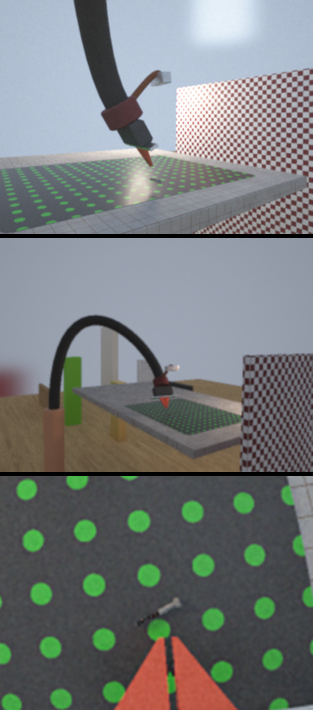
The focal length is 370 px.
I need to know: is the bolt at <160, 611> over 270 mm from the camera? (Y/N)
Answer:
N
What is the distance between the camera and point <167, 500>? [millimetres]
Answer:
196 mm
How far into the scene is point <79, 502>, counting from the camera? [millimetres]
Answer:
194 mm
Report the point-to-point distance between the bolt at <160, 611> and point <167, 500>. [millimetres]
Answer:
59 mm
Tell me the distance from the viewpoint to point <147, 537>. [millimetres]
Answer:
196 mm
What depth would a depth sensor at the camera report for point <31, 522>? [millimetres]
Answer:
193 mm
